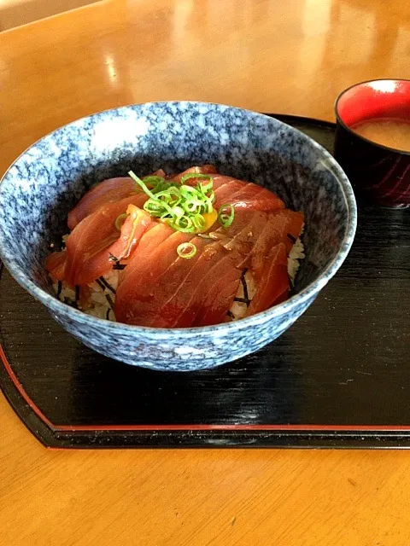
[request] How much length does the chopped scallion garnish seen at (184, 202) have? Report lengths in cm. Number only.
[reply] 5.0
